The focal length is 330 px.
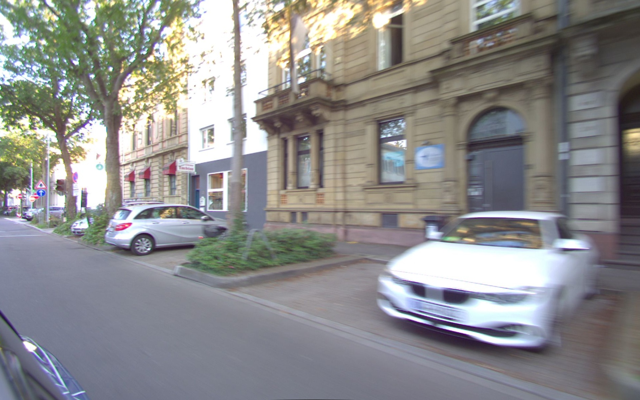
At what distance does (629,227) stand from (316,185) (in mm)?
9264

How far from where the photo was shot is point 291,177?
1441 centimetres

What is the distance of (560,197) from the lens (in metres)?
7.93

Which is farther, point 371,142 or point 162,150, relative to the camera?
point 162,150

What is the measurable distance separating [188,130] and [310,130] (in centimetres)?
1141

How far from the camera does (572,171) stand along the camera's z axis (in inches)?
305

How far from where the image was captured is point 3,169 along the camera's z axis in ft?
164

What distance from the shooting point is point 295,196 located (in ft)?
46.6

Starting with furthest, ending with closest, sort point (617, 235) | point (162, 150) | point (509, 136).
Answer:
point (162, 150) → point (509, 136) → point (617, 235)

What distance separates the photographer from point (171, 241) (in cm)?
1082

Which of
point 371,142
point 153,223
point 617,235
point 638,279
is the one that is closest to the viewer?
point 638,279

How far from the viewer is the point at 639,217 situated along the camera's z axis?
25.1ft

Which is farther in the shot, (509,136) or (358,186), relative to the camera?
(358,186)

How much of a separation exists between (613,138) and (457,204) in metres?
3.53

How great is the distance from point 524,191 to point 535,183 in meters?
0.65

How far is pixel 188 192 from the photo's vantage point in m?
21.4

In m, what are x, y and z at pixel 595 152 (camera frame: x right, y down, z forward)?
(6.11, -0.99, 7.25)

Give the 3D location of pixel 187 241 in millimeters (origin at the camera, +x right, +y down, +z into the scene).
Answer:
(-4281, 1400, 11164)

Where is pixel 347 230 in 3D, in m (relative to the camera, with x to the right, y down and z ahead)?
(1.19, 1.13, 12.23)

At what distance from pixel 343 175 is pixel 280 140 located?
13.5ft

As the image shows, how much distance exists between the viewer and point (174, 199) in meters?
22.9

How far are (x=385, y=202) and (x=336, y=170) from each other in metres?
2.42

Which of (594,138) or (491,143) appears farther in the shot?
(491,143)
